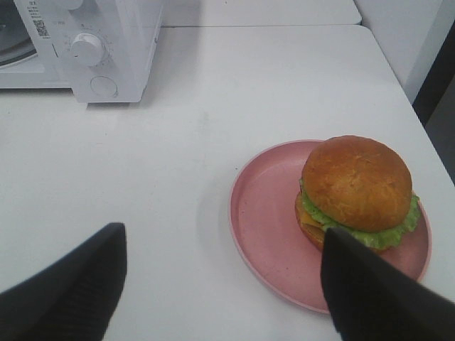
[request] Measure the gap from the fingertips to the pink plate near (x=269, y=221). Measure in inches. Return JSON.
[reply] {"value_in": 11.1}
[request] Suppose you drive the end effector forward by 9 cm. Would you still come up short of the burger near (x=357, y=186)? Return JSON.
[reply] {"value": true}
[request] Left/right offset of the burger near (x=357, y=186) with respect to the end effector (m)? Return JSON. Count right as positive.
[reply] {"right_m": 0.119}
